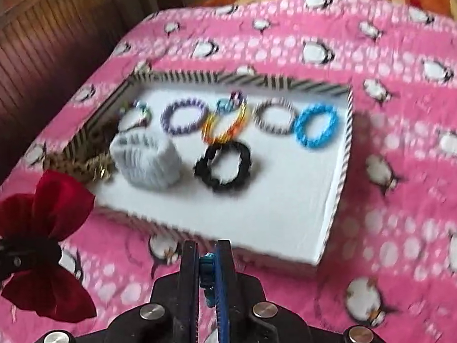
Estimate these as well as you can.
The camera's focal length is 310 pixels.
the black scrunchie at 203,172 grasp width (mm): 62
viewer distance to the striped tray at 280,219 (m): 0.277
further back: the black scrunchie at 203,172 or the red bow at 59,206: black scrunchie
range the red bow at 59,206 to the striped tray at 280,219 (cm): 19.2
